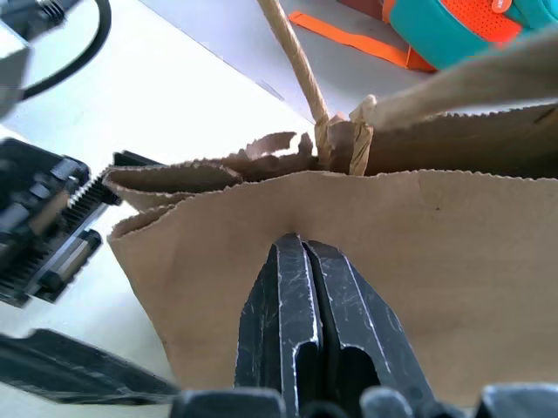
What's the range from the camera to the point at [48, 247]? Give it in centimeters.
It's about 13.1 cm away.
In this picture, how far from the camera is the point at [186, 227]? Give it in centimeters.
Estimated at 10.3 cm.
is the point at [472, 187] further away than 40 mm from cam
yes
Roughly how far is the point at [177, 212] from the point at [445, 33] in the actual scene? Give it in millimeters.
Looks like 303 mm.
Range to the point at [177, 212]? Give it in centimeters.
About 10.0 cm from the camera.
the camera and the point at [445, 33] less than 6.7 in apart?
no
